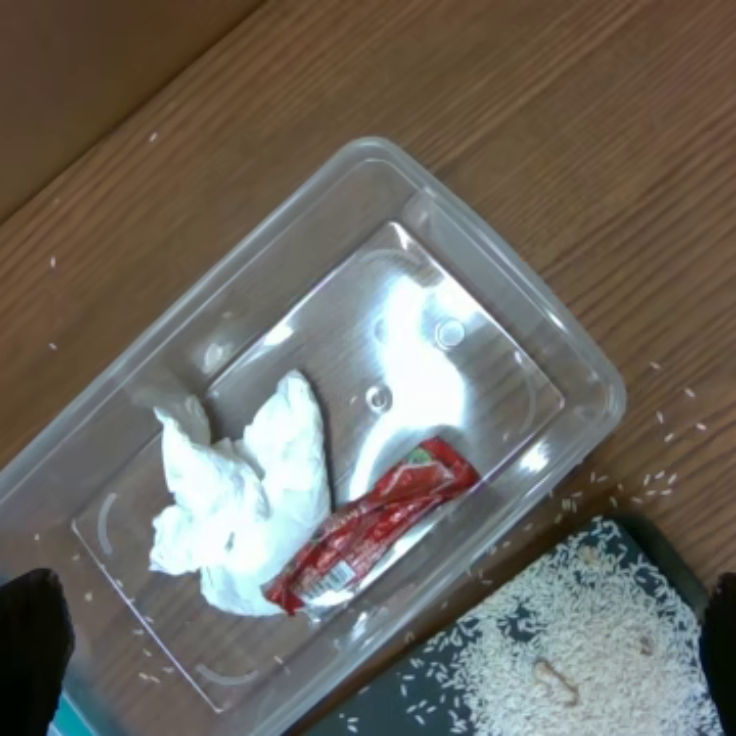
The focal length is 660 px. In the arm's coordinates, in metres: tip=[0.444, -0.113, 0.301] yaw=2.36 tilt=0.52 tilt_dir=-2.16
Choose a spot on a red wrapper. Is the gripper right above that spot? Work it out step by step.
Red wrapper: at (432, 477)
Where the gripper would land: (440, 465)
Error right in the picture ≈ -0.005 m
Error up in the picture ≈ -0.006 m
Picture right, in the arm's axes = (cos(yaw), sin(yaw)) = (cos(2.36), sin(2.36)) = (-0.710, 0.704)
Picture up, in the arm's axes = (-sin(yaw), cos(yaw)) = (-0.704, -0.710)
Move = error right × picture right + error up × picture up = -0.005 × (-0.710, 0.704) + (-0.006) × (-0.704, -0.710) = (0.008, 0.001) m
New position = tip + move = (0.444, -0.113) + (0.008, 0.001) = (0.452, -0.112) m
Length of the move = √(0.008² + 0.001²) = 0.008 m
Lined up (within 0.02 m)? 0.008 < 0.02, so yes
